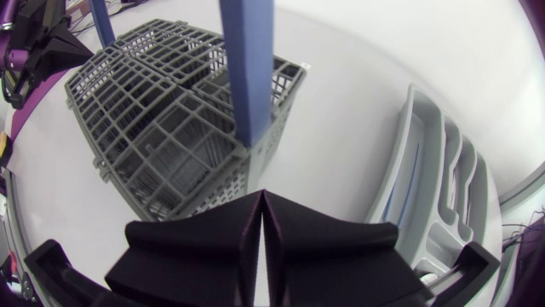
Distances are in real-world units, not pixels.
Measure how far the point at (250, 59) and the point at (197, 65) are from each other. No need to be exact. 4 inches
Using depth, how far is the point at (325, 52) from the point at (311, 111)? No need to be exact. 8 inches
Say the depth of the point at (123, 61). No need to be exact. 5 inches
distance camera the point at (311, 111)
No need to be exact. 11 inches
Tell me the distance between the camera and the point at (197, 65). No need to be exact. 5 inches
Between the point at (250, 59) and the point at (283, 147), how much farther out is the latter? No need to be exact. 7 inches
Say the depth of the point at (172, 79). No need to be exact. 5 inches
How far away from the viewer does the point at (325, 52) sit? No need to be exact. 15 inches
